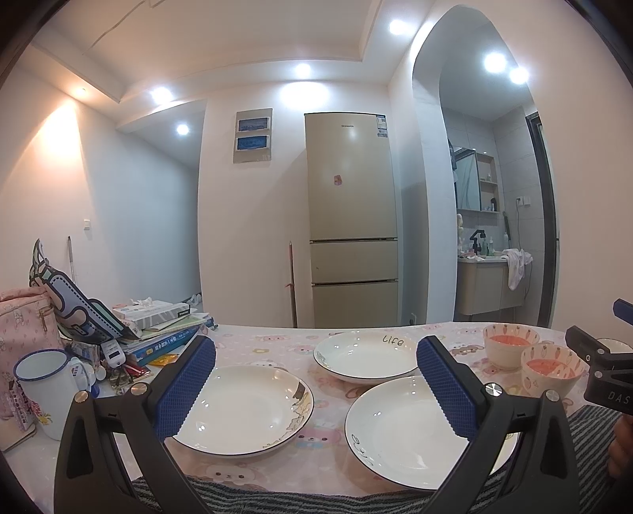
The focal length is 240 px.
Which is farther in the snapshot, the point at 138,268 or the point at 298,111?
the point at 138,268

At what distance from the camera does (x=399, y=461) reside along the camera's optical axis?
6.88 inches

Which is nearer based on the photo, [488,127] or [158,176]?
[488,127]

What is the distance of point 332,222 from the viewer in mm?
1364

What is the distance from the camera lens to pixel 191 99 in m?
1.704

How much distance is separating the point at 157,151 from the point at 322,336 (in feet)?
11.330

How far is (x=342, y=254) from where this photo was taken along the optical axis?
4.527 ft

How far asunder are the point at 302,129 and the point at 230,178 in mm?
725

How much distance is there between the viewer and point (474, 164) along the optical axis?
6.022ft

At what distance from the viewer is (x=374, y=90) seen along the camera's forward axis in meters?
1.761

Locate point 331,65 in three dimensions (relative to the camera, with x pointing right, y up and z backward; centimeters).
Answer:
(13.3, 170.2, -152.6)

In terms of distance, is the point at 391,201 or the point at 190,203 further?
the point at 190,203

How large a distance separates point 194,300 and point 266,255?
8.280 feet

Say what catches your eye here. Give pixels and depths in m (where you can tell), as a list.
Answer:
- tissue box (152, 308): 0.509 m
- white mug (46, 390)
- fridge (352, 222): 1.365 m
- washroom sink (485, 285): 1.485 m
- pink bag (22, 336)
- table (273, 336): 0.581 m

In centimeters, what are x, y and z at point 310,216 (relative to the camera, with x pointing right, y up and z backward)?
(-3.2, 28.6, -135.9)

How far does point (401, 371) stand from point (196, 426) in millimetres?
339

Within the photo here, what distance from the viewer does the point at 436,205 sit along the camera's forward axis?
1439 millimetres

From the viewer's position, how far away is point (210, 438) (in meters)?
0.218
